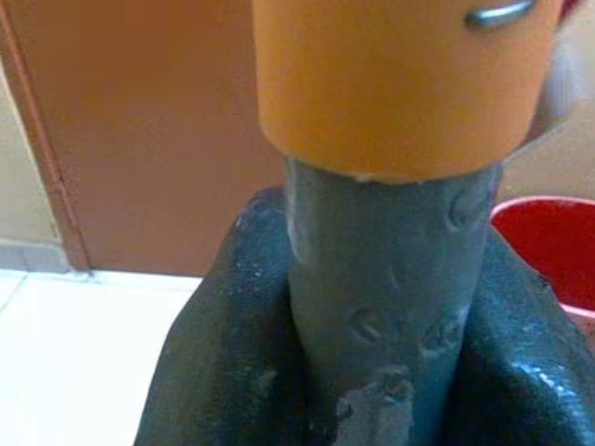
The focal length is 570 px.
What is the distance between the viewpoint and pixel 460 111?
0.061 m

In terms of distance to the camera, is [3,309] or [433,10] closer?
[433,10]

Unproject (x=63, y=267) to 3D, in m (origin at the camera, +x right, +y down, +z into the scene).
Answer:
(-0.479, 0.090, 1.178)

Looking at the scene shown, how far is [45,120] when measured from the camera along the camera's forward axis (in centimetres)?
97.9

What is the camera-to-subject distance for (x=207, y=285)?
0.069m

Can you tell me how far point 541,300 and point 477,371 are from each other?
12 millimetres

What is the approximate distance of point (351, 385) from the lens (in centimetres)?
6.5

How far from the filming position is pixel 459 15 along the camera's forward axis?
55 millimetres

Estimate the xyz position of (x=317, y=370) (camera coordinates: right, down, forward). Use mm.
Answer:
(2, 17, 66)

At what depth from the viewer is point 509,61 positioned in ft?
0.195

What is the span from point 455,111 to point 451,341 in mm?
25

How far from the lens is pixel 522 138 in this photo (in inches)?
2.60

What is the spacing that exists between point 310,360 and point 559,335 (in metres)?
0.028

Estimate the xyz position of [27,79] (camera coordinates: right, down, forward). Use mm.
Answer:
(-449, -238, 932)

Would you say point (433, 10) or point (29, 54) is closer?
point (433, 10)

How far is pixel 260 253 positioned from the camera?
7.1cm

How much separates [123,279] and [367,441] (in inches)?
43.90

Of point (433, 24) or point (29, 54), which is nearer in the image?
point (433, 24)

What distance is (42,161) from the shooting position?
103.6 cm
